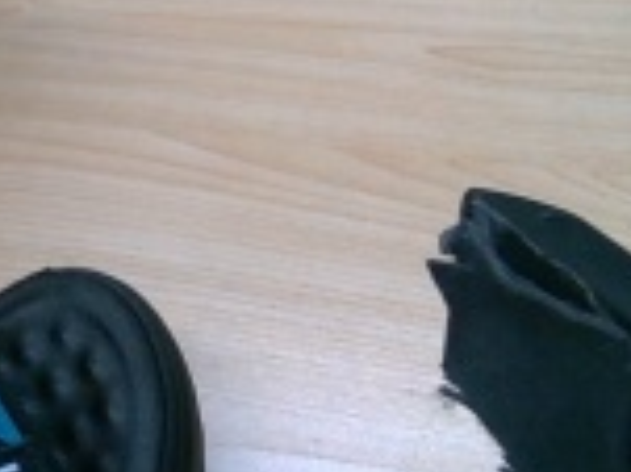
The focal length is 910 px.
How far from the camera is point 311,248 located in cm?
26.3

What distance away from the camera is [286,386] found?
23.3 cm

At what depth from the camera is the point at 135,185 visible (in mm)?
276

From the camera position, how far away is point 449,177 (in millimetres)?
285

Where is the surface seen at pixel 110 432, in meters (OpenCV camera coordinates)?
(-0.041, 0.039, 0.178)

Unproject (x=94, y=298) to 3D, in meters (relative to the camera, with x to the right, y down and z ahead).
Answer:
(-0.048, 0.014, 0.195)

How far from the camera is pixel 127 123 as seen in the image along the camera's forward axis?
295 millimetres

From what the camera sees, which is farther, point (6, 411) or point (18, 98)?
point (18, 98)

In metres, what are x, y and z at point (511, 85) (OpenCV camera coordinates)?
(0.062, -0.050, 0.316)

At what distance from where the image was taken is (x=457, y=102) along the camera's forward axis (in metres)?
0.31

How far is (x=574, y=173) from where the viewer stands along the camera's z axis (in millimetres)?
289

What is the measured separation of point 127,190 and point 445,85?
0.370 feet

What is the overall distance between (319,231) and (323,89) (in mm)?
64

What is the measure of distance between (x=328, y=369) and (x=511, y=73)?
0.14 metres

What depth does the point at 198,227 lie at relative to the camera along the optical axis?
266mm

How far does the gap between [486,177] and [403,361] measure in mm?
73

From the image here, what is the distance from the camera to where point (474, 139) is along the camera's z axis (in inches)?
11.65

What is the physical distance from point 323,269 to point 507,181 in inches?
2.55

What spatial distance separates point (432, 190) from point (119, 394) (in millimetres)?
131
